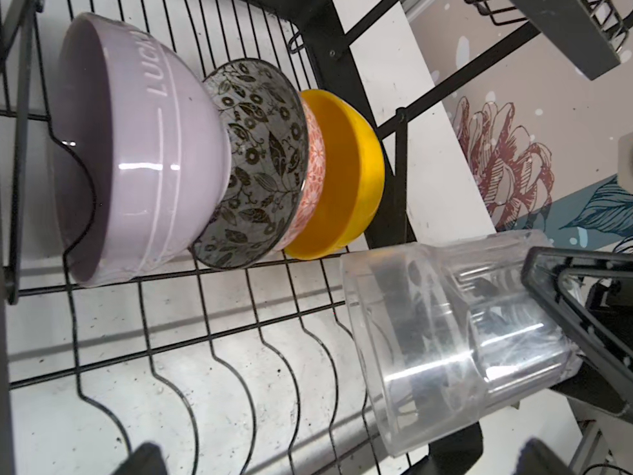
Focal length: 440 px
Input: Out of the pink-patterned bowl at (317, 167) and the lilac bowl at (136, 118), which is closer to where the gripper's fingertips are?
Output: the lilac bowl
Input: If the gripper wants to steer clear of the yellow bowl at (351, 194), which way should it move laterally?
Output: left
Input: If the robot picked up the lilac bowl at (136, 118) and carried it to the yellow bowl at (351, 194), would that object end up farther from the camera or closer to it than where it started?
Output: farther
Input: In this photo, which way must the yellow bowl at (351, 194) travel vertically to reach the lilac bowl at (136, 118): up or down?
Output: up
